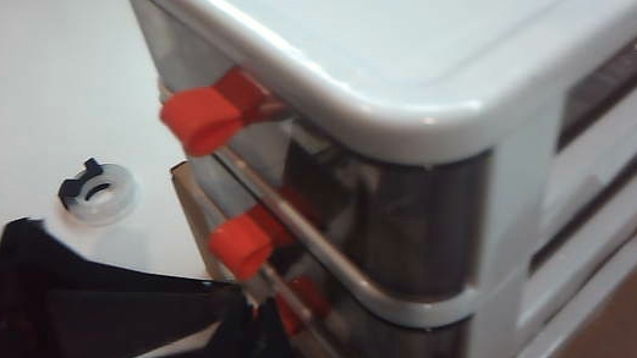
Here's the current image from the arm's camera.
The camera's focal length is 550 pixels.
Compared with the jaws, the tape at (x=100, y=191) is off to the left.
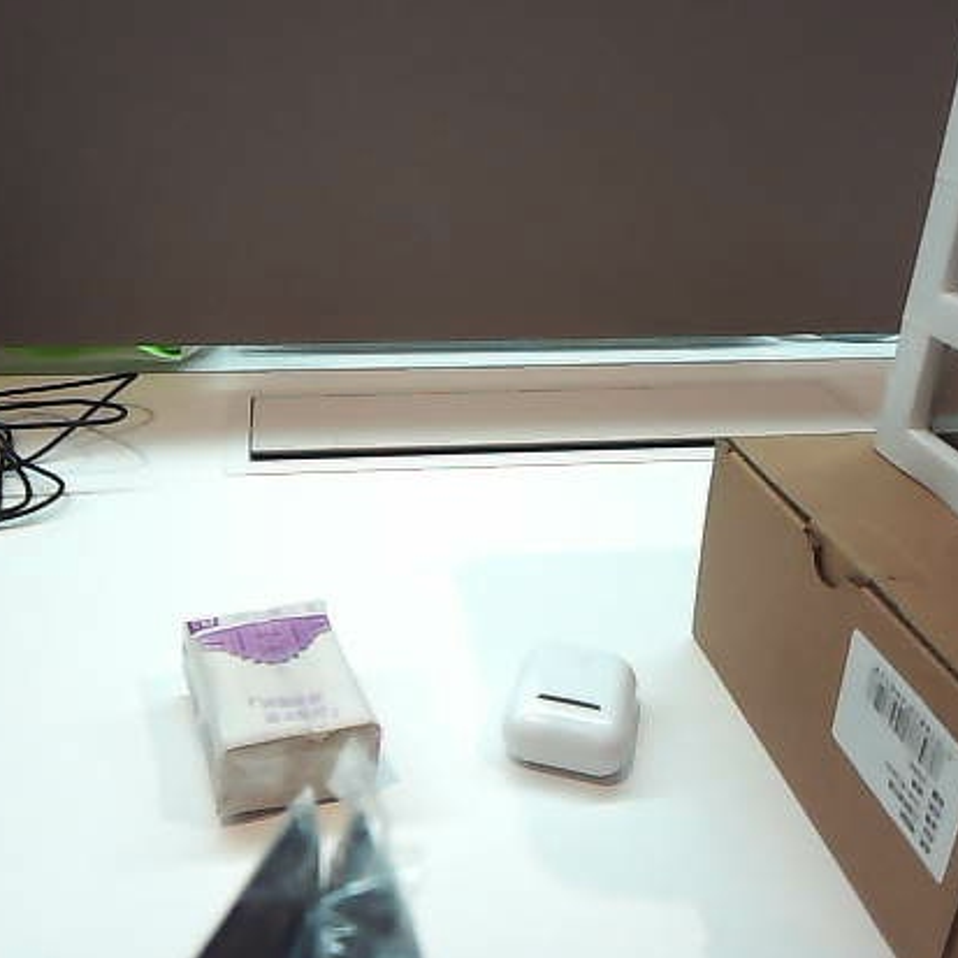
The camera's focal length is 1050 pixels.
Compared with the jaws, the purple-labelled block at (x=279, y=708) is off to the left.
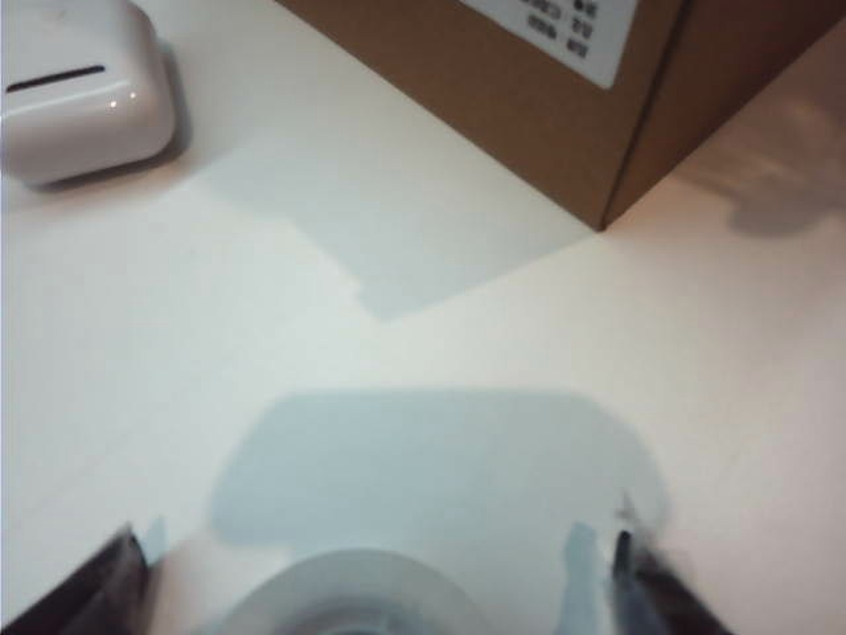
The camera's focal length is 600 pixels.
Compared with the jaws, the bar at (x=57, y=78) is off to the left.
